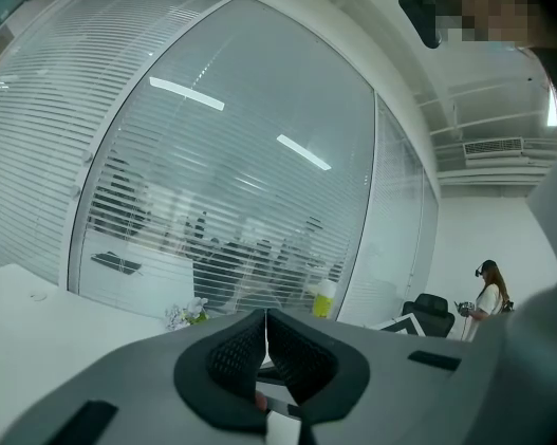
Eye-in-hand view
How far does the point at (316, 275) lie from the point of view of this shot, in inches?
Maybe 25.2 in.
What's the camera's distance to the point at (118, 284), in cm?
The depth is 29.4 cm.
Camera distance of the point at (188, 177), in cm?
About 39.9 cm.
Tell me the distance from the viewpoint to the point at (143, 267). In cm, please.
I'd estimate 33.5 cm.
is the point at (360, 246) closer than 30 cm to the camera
no
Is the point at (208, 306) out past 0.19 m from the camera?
yes
